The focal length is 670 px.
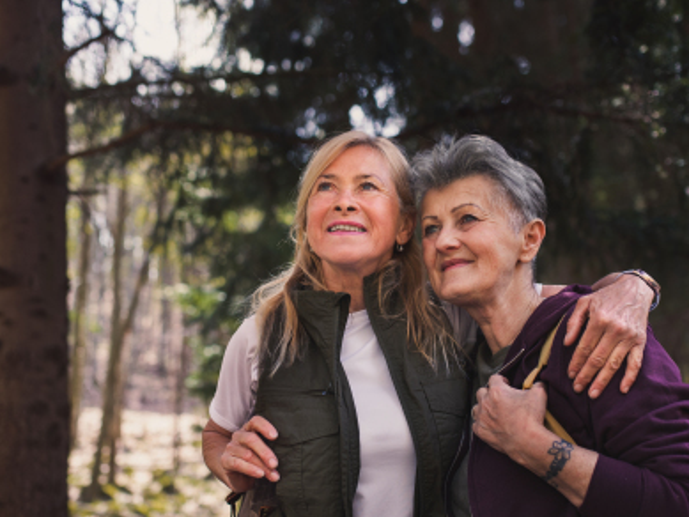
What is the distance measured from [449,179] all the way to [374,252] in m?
0.35

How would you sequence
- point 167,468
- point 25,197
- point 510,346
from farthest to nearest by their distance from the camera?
point 167,468, point 25,197, point 510,346

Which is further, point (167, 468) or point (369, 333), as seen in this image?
point (167, 468)

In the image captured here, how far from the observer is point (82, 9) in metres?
3.63

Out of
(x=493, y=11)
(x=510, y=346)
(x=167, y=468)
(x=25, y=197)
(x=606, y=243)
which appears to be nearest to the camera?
(x=510, y=346)

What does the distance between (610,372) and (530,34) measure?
9.36 meters

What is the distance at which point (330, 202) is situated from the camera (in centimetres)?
228

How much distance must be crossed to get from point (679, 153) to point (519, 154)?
104 centimetres

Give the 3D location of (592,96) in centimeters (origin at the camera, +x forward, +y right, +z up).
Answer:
(401, 148, 97)

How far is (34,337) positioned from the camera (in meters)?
4.21

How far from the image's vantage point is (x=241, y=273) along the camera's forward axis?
7.98 m

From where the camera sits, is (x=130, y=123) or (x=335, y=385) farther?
(x=130, y=123)

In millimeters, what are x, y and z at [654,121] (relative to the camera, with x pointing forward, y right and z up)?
(3805, 1761, 778)

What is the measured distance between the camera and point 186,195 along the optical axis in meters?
6.25

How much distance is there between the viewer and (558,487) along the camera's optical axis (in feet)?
5.17

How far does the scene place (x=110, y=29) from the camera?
152 inches

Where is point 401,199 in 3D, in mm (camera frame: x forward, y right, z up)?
(2382, 201, 209)

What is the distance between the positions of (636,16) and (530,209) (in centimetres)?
252

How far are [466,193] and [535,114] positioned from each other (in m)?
2.19

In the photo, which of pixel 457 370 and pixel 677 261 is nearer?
pixel 457 370

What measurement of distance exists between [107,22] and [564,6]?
6.63m

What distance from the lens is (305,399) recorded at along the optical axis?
2.04 metres

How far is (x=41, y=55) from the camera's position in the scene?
3.71 meters
